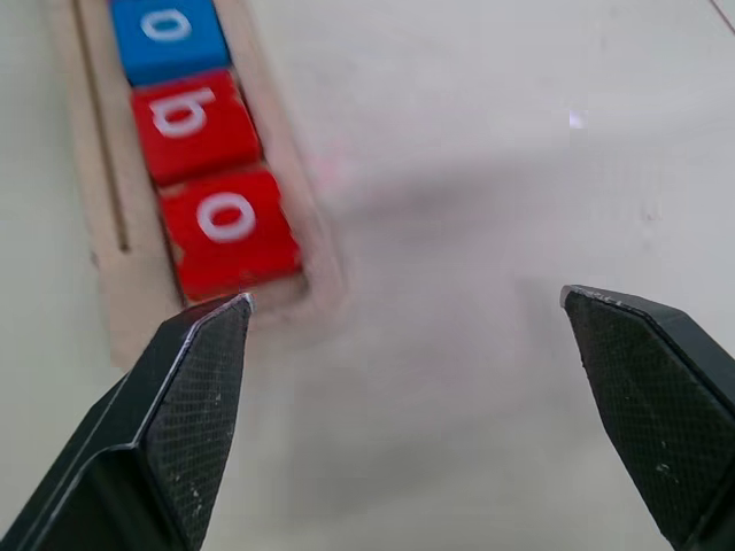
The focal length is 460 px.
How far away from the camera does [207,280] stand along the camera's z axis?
0.387 feet

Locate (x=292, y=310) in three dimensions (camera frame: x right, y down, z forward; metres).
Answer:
(-0.019, 0.010, 0.122)

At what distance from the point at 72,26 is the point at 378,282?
0.431ft

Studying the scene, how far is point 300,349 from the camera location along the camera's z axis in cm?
12.0

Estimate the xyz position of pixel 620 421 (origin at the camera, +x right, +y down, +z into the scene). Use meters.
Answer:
(0.047, 0.027, 0.081)

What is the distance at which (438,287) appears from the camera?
13.2 centimetres

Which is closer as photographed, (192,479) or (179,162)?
(192,479)

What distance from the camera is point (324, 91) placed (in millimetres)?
153

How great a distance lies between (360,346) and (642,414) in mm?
68

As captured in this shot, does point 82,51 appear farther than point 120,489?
Yes

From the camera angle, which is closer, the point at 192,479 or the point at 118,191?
the point at 192,479

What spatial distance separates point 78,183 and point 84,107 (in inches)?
1.07

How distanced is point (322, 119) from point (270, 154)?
2.4 centimetres

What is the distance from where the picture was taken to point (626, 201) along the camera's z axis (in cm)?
15.1

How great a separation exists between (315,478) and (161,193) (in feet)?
0.287

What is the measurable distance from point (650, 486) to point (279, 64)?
5.98 inches

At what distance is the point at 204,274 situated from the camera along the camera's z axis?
118 millimetres

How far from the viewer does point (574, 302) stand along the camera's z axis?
0.315 feet

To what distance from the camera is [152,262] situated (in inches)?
4.71

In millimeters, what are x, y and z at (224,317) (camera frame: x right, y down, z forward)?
(-26, 8, 85)

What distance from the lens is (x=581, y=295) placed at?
9.3 centimetres
